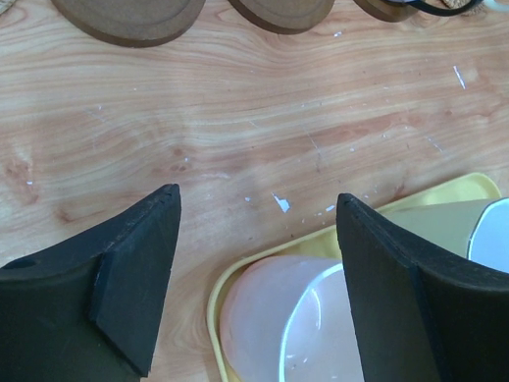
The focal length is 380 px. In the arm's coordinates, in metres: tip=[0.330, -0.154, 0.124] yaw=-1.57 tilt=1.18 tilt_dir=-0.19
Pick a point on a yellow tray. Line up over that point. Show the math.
Yellow tray: at (474, 186)
Where the gripper would land: (186, 218)
Error right in the image ≈ 0.279 m
Error up in the image ≈ 0.045 m
Image right, in the arm's axes = (cos(yaw), sin(yaw)) = (cos(-1.57), sin(-1.57)) = (0.001, -1.000)
Image up, in the arm's axes = (-sin(yaw), cos(yaw)) = (1.000, 0.001)
Move = error right * image right + error up * image up = 0.279 * (0.001, -1.000) + 0.045 * (1.000, 0.001) = (0.045, -0.279) m
New position = tip + move = (0.330, -0.154) + (0.045, -0.279) = (0.375, -0.433) m
Length of the move = sqrt(0.045^2 + (-0.279)^2) = 0.283 m
Lined up to begin with (within 0.02 m)? 0.283 >= 0.02, so no
